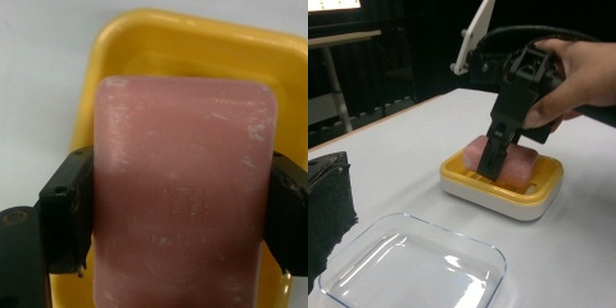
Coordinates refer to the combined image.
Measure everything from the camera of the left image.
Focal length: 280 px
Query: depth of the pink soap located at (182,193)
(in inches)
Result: ~3 in
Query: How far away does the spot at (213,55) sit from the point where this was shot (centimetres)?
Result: ~11 cm
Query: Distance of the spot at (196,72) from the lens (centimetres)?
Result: ~12 cm
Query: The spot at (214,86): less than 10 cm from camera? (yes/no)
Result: Yes
